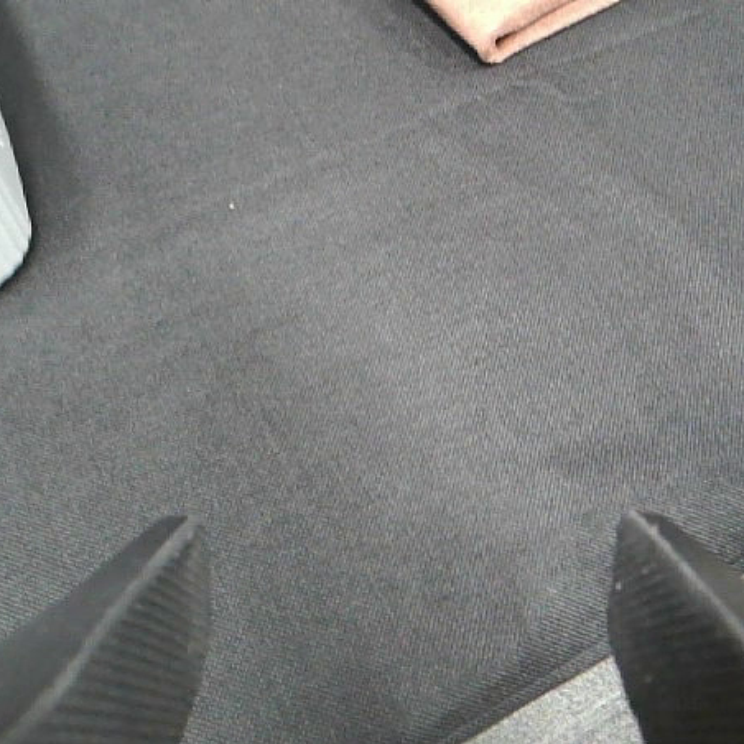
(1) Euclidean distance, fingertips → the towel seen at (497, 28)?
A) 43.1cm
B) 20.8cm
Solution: A)
